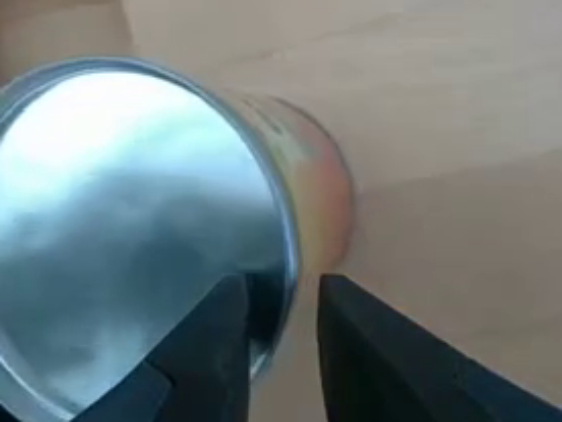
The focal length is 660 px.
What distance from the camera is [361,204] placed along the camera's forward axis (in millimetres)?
205

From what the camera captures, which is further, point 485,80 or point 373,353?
point 485,80

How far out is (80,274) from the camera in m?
0.12

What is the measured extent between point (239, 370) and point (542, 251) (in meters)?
0.14

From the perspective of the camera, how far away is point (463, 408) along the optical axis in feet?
0.22

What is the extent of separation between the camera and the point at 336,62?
0.667 feet

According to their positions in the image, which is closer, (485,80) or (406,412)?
(406,412)

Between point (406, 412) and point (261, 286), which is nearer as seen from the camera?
point (406, 412)

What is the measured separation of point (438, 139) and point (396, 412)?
14.0cm

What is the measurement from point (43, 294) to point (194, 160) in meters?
0.04

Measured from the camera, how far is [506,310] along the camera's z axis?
0.20 metres

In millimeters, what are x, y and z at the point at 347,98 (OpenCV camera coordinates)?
(20, -34, 204)

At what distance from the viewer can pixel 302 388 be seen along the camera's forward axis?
215 millimetres

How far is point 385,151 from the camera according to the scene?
203mm

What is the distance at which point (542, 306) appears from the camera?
19.7 cm

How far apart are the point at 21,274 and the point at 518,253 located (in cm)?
13.8

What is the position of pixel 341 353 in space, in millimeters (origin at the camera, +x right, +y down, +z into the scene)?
(7, 18, 86)
